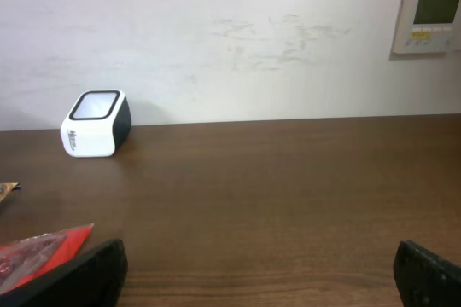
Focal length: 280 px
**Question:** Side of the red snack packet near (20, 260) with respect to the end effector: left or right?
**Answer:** left

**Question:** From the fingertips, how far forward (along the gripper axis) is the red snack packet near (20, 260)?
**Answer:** 5.3 in

